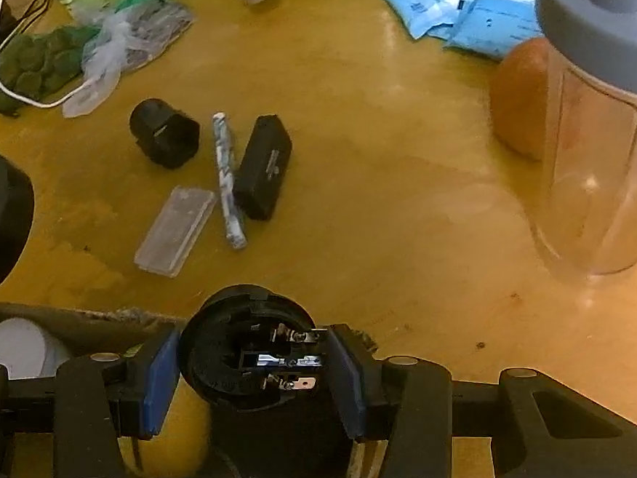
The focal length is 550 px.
Q: So to get the small black block at [265, 167] to the grey-lidded shaker bottle, are we moving it closer to the camera or farther from the camera?
A: closer
Q: Which horizontal direction in the frame leads the black cylinder cap at [164, 134] to the grey-lidded shaker bottle?
A: right
Q: Keeping the grey-lidded shaker bottle where it is, which way must the small black block at [265, 167] be moved to reach it, right or left?
A: right
Q: How do I get the open cardboard box at [72, 325] to the location of the grey-lidded shaker bottle at [632, 109]? Answer in camera directions: left/right, up/down, forward/back. [inches] Positive means right and up and forward.
A: [+9.1, +3.8, -4.5]
Q: Answer up or down. In the frame, which way is the small black block at [265, 167] from the open cardboard box at [72, 325]?
A: up
